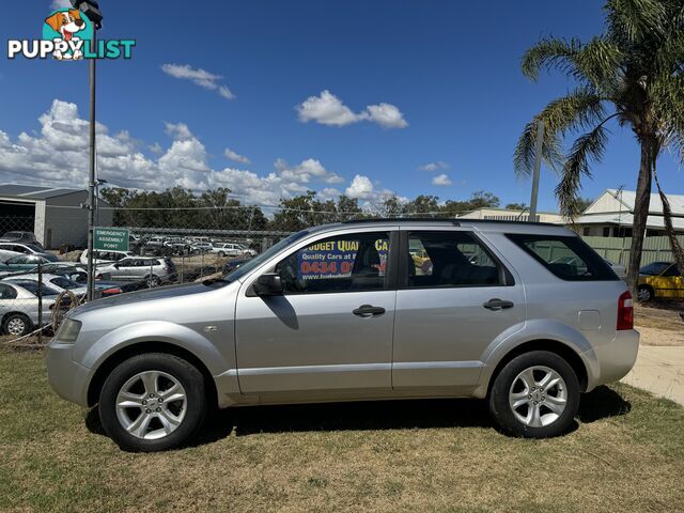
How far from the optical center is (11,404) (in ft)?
15.9

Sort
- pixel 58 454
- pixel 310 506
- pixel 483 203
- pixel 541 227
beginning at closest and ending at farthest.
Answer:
pixel 310 506, pixel 58 454, pixel 541 227, pixel 483 203

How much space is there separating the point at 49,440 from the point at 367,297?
284cm

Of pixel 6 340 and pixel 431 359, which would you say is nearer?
pixel 431 359

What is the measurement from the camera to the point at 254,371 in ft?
12.9

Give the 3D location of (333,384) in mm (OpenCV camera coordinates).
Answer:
(-65, 1034, 4027)

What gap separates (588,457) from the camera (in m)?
3.95

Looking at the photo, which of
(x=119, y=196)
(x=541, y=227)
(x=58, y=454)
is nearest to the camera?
(x=58, y=454)

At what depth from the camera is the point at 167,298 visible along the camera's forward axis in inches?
156

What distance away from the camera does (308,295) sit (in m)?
4.02

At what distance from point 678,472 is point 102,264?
20778 mm

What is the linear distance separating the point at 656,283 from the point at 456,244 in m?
14.7

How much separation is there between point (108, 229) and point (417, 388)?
232 inches

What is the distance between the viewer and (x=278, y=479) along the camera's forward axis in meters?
3.52

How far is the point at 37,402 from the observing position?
492cm

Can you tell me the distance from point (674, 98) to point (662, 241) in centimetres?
1769

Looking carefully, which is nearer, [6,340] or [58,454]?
[58,454]

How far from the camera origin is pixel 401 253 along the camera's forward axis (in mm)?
4227

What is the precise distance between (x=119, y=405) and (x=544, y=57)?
12.5m

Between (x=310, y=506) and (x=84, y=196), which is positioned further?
(x=84, y=196)

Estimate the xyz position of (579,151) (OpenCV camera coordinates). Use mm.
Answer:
(6432, -2848, 13461)

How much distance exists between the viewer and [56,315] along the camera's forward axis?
7977 millimetres

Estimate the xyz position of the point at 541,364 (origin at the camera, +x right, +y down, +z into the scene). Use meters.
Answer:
(1.69, 0.92, 4.21)
